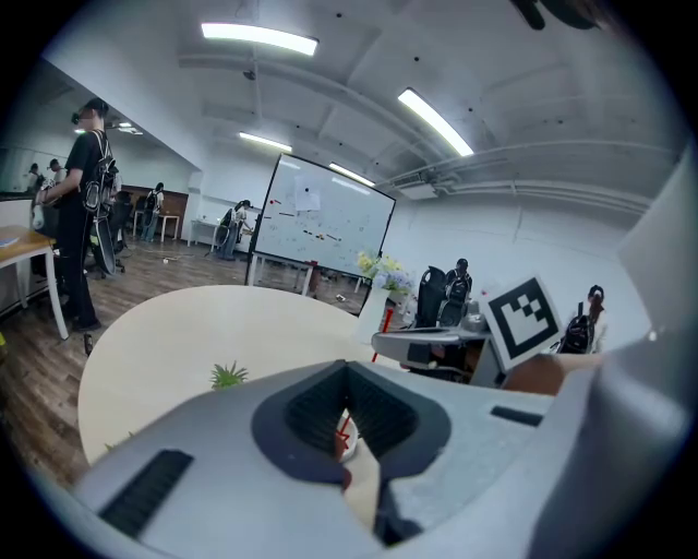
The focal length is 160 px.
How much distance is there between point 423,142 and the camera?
2.14 m

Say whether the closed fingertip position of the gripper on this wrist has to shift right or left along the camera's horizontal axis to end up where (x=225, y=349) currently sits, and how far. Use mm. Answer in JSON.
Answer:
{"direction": "left", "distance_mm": 328}

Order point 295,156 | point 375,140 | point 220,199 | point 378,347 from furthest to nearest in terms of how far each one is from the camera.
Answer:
point 220,199
point 375,140
point 295,156
point 378,347

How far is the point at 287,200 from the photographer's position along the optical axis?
4.086ft

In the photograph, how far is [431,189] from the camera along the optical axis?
2877 millimetres

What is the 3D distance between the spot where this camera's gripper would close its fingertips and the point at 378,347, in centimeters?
7.9

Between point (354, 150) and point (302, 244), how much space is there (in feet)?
10.66

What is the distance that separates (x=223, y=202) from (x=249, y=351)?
453.6cm

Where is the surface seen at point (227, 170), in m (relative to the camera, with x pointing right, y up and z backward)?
(-2.936, 2.649, -3.058)

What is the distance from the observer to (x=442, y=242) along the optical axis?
299.6cm

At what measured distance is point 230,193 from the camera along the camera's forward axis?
10.737 ft

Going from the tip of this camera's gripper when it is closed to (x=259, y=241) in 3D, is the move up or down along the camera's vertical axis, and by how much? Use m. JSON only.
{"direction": "up", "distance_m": 0.364}

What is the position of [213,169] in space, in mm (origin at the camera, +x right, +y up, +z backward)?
(-3282, 2675, -2902)

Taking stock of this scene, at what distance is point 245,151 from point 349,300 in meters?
4.40

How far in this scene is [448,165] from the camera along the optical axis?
2378 millimetres

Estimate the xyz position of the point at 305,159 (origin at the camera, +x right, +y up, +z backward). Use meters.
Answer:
(-0.351, 1.009, -1.193)

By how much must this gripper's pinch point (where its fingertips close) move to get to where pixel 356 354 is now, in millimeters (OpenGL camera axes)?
(22, -211, -435)

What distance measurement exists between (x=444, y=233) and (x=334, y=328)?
3.28 meters

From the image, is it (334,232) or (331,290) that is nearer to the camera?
(334,232)

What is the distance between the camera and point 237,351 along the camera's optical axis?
370 millimetres

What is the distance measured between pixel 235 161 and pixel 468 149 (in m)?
4.72

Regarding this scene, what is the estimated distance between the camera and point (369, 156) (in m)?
3.29

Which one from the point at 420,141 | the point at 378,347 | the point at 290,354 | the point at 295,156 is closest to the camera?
the point at 378,347

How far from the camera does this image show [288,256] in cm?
137.4

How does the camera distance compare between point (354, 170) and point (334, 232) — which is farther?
point (354, 170)

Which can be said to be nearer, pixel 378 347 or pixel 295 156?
pixel 378 347

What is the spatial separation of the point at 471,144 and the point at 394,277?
298.3 cm
